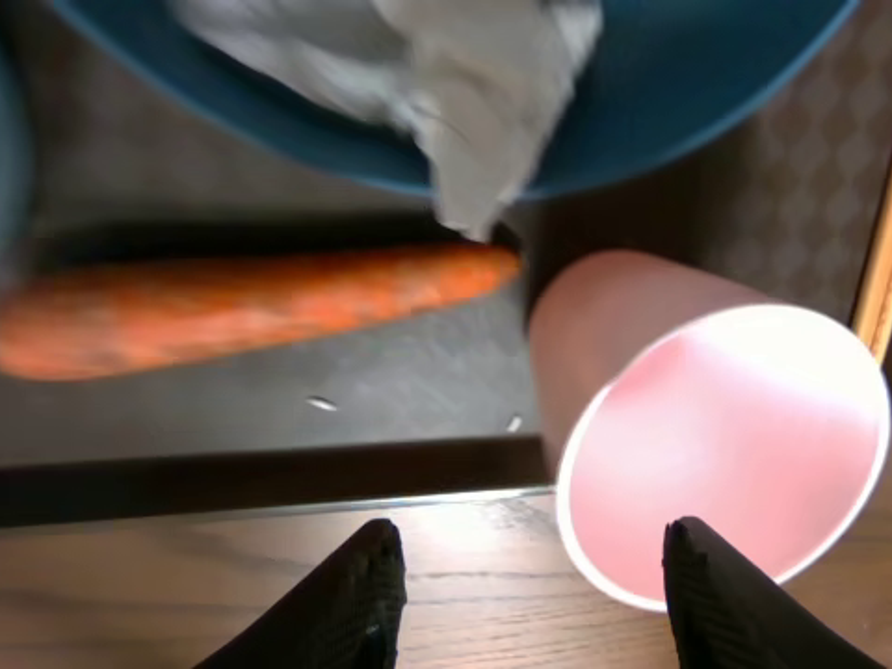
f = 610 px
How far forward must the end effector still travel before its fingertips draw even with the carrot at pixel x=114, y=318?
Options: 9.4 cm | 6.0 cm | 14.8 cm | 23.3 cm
6.0 cm
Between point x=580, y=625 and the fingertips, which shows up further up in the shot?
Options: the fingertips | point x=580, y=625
the fingertips
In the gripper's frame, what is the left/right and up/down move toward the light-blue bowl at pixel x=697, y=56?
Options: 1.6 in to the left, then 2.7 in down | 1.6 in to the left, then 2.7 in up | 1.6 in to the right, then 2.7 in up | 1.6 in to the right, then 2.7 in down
1.6 in to the right, then 2.7 in up
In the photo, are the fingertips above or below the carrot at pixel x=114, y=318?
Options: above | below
below
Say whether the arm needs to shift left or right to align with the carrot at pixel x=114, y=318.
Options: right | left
left
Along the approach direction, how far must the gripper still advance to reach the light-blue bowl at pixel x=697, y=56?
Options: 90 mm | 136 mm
90 mm
